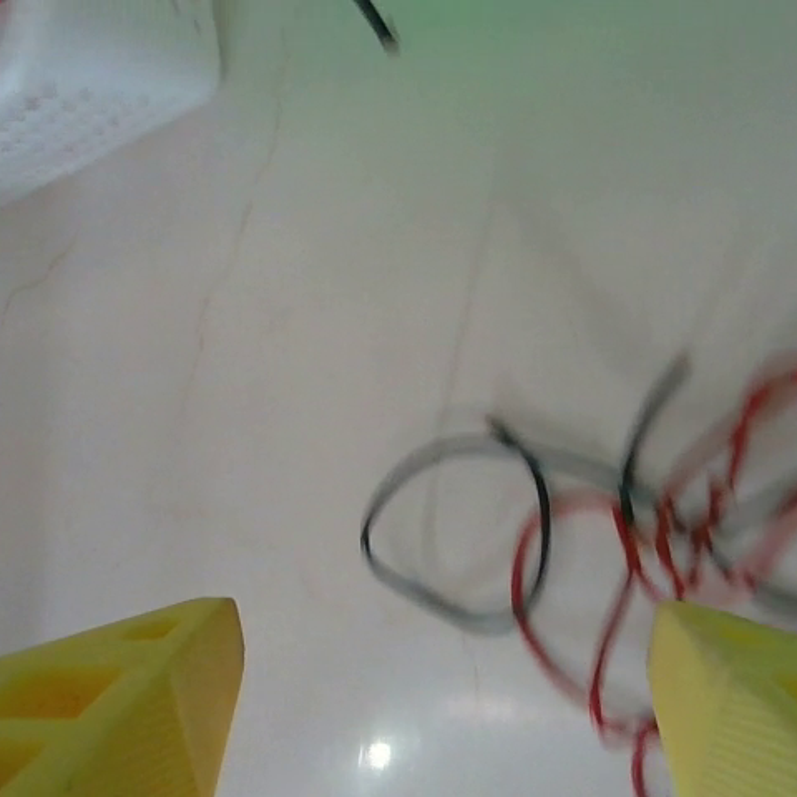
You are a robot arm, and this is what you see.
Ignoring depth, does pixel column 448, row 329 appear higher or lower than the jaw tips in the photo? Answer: In the photo, pixel column 448, row 329 appears higher than the jaw tips.
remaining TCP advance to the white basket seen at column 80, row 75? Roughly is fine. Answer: That'd be 0.16 meters.
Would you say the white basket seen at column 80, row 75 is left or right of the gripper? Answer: Should be left.
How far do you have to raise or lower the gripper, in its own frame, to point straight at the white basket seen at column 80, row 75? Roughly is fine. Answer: It's 0.07 meters up in the gripper's frame.
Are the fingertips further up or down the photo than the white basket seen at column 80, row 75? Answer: In the photo, the fingertips appear further down.
